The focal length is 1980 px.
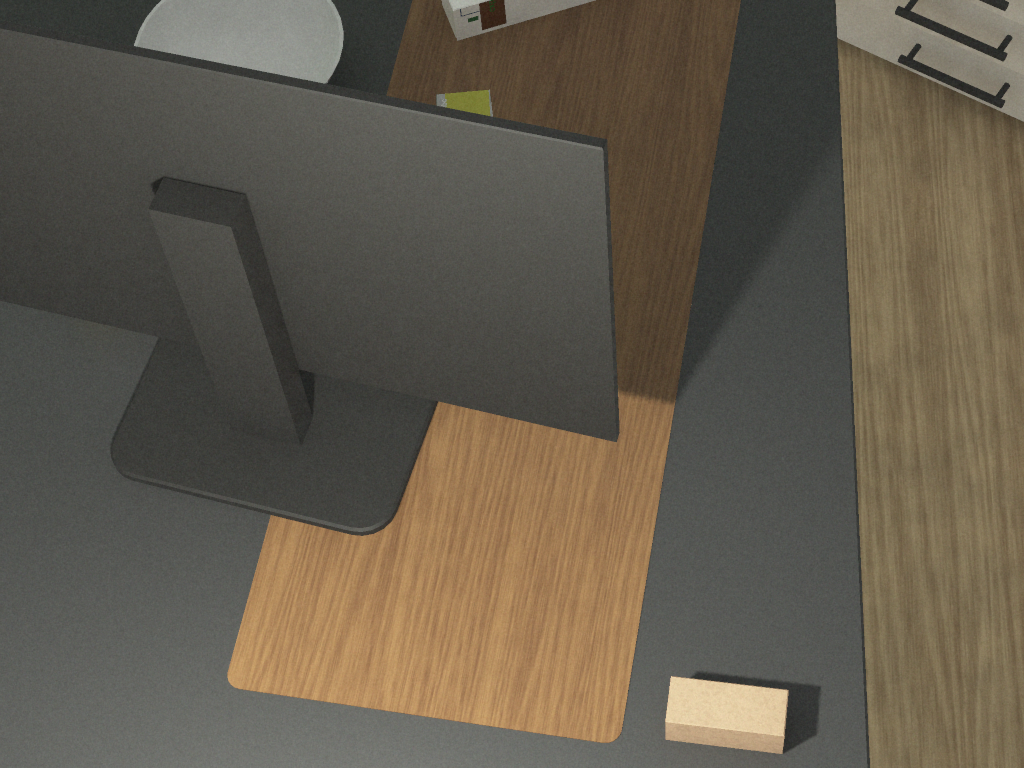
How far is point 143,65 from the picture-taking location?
1135 millimetres

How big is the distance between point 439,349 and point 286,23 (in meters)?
0.460

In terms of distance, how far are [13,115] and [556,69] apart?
53.1 centimetres

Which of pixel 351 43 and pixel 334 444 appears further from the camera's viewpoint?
pixel 351 43

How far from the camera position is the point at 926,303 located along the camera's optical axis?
236.1 centimetres

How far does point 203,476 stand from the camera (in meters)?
1.426

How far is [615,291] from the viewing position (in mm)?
1498

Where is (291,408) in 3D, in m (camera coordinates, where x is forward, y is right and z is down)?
(1.393, -0.155, 0.017)

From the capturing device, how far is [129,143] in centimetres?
120.9

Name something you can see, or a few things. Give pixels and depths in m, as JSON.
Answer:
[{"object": "monitor", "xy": [302, 267], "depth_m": 1.272}]

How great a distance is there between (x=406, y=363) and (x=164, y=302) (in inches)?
6.95

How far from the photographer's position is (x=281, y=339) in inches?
52.77

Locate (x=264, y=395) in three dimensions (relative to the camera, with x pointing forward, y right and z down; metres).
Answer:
(1.382, -0.173, 0.008)

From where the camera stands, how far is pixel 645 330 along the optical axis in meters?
1.478

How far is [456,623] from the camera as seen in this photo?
4.473 ft

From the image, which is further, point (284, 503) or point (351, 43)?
point (351, 43)

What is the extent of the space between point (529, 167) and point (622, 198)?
1.457 ft

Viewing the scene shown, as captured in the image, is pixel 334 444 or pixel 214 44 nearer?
pixel 334 444
